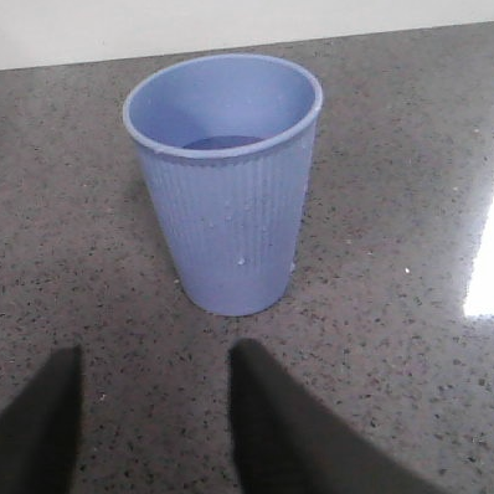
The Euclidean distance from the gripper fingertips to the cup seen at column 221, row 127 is 8.1 in.
